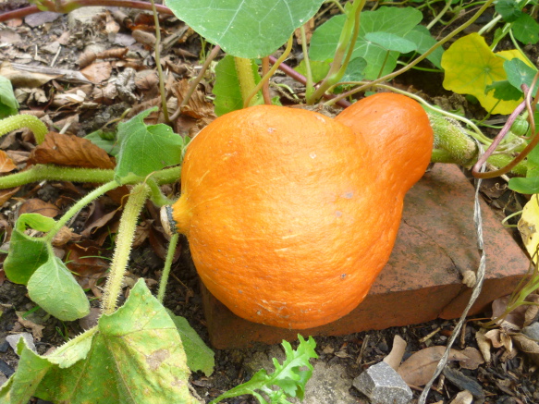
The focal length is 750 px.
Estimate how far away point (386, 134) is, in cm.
45.1
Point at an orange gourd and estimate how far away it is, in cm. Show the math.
Location: (300, 204)
Endpoints: (200, 275), (425, 116)
Size in the image = √((425 − 200)² + (275 − 116)²) = 276 px
True size ≈ 15.2 cm
Depth = focal length × true size / size in the image = 750 × 15.2 / 276 = 41.3 cm
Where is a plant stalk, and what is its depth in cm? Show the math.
Location: (123, 247)
Endpoints: (105, 313), (141, 183)
Size in the image = √((141 − 105)² + (313 − 183)²) = 135 px
True size ≈ 8.1 cm
Depth = focal length × true size / size in the image = 750 × 8.1 / 135 = 45.0 cm
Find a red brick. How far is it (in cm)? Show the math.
Location: (410, 270)
Endpoints: (216, 348), (508, 231)
Size in the image = √((508 − 216)² + (348 − 231)²) = 315 px
True size ≈ 20.9 cm
Depth = focal length × true size / size in the image = 750 × 20.9 / 315 = 49.8 cm
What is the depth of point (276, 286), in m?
0.405
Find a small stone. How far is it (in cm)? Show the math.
Location: (384, 386)
Endpoints: (360, 374), (410, 400)
Size in the image = √((410 − 360)² + (400 − 374)²) = 56 px
True size ≈ 3.4 cm
Depth = focal length × true size / size in the image = 750 × 3.4 / 56 = 45.5 cm
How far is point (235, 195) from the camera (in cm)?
41.0
